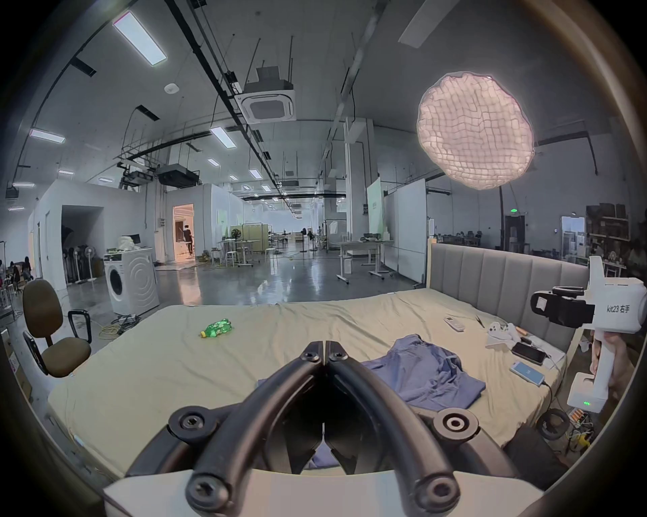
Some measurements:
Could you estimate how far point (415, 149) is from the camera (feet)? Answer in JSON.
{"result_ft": 22.4}

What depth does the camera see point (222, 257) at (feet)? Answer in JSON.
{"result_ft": 19.4}

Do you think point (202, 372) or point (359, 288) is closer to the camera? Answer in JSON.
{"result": "point (202, 372)"}

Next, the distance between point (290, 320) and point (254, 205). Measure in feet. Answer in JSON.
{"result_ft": 22.7}

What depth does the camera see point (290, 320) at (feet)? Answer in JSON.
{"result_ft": 3.1}

